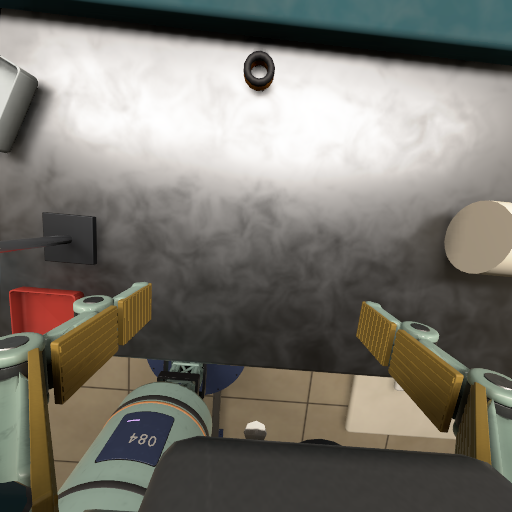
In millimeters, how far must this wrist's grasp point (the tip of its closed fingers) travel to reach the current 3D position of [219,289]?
268

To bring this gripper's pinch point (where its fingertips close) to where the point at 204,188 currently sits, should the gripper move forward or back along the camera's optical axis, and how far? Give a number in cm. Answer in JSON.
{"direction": "forward", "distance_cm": 22.7}

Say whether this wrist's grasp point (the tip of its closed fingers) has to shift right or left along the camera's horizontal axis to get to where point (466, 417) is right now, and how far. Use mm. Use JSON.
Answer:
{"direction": "right", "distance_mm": 86}

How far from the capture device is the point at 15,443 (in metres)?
0.068

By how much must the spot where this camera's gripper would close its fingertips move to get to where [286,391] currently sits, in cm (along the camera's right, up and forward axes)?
(18.8, -79.2, 124.8)

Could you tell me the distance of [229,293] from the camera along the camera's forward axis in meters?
0.459

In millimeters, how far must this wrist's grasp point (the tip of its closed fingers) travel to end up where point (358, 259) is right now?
322

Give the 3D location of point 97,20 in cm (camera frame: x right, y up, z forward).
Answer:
(-25.9, 38.4, 38.2)

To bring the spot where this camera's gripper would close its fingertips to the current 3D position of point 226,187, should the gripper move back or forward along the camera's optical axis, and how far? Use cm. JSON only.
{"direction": "forward", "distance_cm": 22.7}

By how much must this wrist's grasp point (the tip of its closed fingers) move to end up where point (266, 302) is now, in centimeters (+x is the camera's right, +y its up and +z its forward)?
(2.0, -4.6, 26.3)

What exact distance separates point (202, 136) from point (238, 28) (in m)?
0.168

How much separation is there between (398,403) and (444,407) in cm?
171.9

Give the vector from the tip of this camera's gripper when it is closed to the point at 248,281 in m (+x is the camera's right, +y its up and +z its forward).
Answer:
(-0.015, -0.004, 0.256)

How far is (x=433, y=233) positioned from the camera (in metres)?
0.445

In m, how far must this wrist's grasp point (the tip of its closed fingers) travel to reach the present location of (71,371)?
0.125

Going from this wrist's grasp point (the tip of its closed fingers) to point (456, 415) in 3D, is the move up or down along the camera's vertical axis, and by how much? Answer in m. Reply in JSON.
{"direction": "down", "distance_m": 0.033}

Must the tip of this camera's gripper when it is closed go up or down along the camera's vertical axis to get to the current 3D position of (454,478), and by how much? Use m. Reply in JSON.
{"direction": "up", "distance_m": 0.027}

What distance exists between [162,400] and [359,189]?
0.696 meters

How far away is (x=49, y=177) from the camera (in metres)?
0.421

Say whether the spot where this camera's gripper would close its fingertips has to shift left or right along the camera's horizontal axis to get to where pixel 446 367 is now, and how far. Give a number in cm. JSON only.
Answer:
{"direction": "right", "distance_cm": 9.3}
